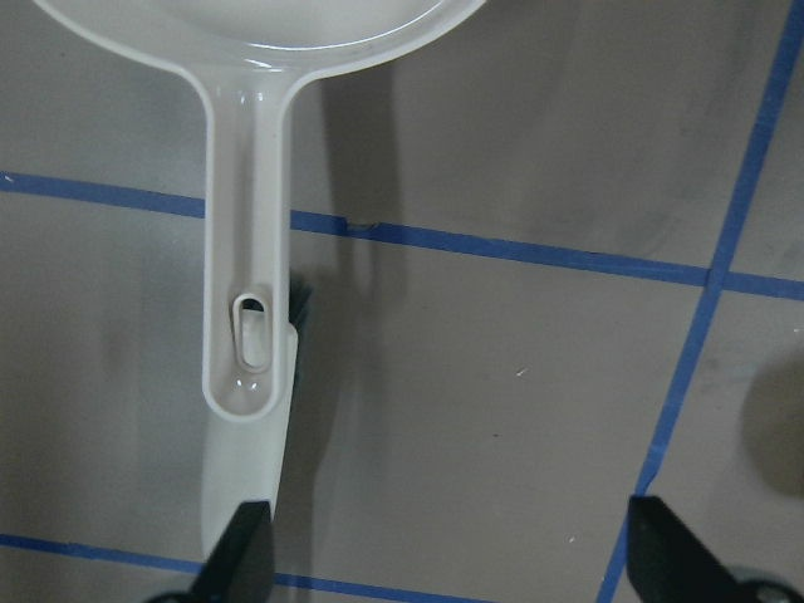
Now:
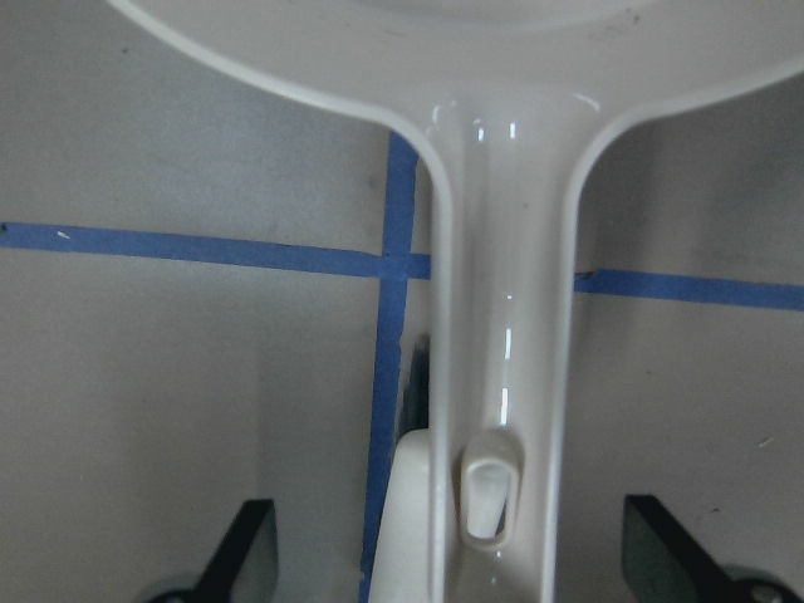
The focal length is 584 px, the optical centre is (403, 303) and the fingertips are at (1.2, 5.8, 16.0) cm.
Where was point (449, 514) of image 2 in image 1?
[228, 343]
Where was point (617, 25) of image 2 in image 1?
[357, 51]
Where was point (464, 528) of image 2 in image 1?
[239, 354]
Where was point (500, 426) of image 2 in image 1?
[263, 283]
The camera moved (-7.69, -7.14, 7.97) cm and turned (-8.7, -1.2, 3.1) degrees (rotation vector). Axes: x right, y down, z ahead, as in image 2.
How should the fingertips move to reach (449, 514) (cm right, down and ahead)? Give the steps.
Match in image 1: (228, 343)
Lens distortion: small
Without the rotation = (228, 343) rotated by (8.7, 1.2, -3.1) degrees = (241, 263)
Parallax in y = 263 - 514 = -251 px
Pixels from centre = 263 - 303 = -40 px
Depth = (focal length * move down - pixels from centre * move ahead) / parallax = (584 * (-7.14) - (-40) * 7.97) / (-251) = (-4169.76 - (-318.8)) / (-251) = -3850.96 / (-251) = 15.3 cm
Right of the camera = (x - centre x) * depth / focal length = (449 - 403) * 15.3 / 584 = 1.2 cm
Down from the camera = (y - centre y) * depth / focal length = (514 - 303) * 15.3 / 584 = 5.5 cm
Offset = (right, down, depth) - fingertips = (1.2, 5.5, 15.3) - (1.2, 5.8, 16.0) = (0.0, -0.3, -0.7) cm
If I closed now, would that point be between the fingertips? yes
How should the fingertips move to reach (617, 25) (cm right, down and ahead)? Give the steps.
Match in image 1: (357, 51)
Lens distortion: small
Without the rotation = (357, 51) rotated by (8.7, 1.2, -3.1) degrees = (349, -59)
Parallax in x = 349 - 617 = -268 px
Pixels from centre = 349 - 403 = -54 px
Depth = (focal length * move right - pixels from centre * move ahead) / parallax = (584 * (-7.69) - (-54) * 7.97) / (-268) = (-4490.96 - (-430.38)) / (-268) = -4060.58 / (-268) = 15.2 cm
Right of the camera = (x - centre x) * depth / focal length = (617 - 403) * 15.2 / 584 = 5.6 cm
Down from the camera = (y - centre y) * depth / focal length = (25 - 303) * 15.2 / 584 = -7.2 cm
Offset = (right, down, depth) - fingertips = (5.6, -7.2, 15.2) - (1.2, 5.8, 16.0) = (4.4, -13.0, -0.8) cm
If I closed now, would that point be between the fingertips? no
